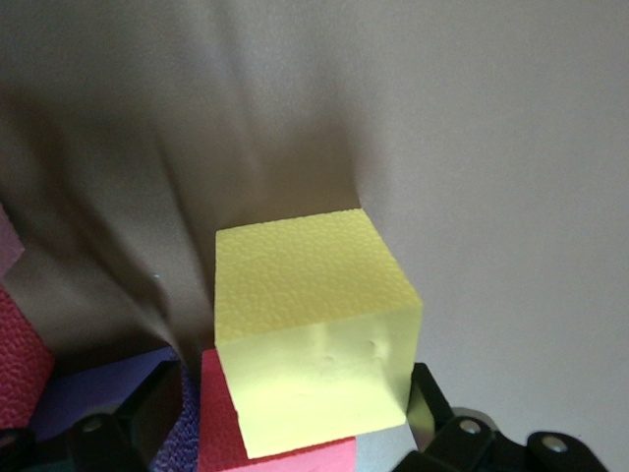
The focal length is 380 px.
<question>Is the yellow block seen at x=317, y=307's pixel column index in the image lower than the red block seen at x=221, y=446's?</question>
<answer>No.</answer>
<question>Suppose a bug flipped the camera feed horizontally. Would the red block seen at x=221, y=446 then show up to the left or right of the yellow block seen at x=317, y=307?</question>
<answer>Right.</answer>
